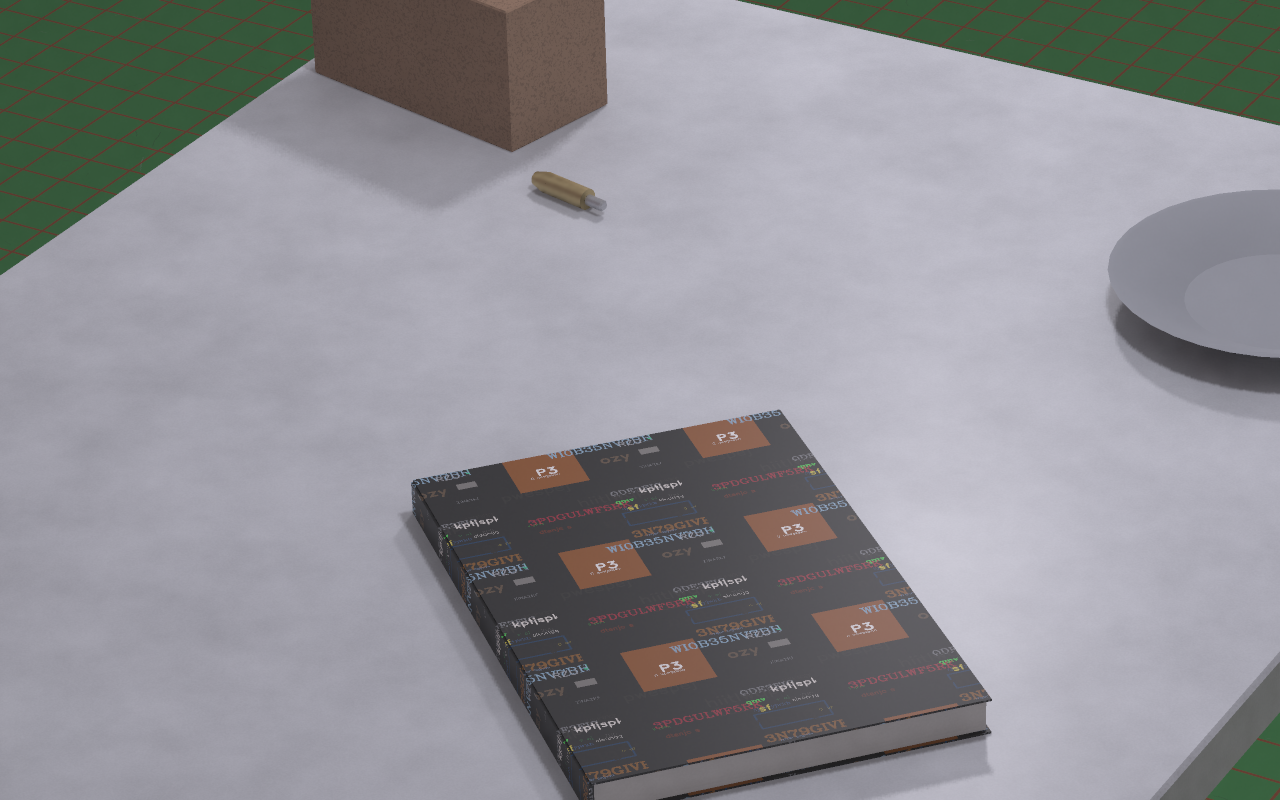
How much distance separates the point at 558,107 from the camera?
243.6 cm

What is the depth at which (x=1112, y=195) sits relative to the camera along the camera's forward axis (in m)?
2.366

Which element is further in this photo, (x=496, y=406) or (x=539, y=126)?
(x=539, y=126)

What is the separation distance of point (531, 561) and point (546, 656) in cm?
7.3

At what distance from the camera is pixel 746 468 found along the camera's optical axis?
2122 mm

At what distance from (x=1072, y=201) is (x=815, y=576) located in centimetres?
38.2

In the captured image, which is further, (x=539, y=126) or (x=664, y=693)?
(x=539, y=126)

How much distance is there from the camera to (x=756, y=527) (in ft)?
6.825

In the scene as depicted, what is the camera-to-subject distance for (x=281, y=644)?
2042 millimetres

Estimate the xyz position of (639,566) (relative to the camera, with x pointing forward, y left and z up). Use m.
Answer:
(2.056, 0.000, -0.069)

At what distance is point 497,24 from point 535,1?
0.073 feet

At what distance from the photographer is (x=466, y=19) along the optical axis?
2.405 metres

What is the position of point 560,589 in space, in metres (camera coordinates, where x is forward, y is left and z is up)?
(2.042, 0.033, -0.078)

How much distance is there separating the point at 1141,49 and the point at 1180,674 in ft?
7.156

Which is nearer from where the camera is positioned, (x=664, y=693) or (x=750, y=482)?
(x=664, y=693)

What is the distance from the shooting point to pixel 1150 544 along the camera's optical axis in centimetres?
209.2

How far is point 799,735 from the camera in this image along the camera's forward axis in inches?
76.54

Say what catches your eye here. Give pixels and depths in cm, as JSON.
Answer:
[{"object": "plug", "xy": [567, 191], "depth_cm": 236.7}]
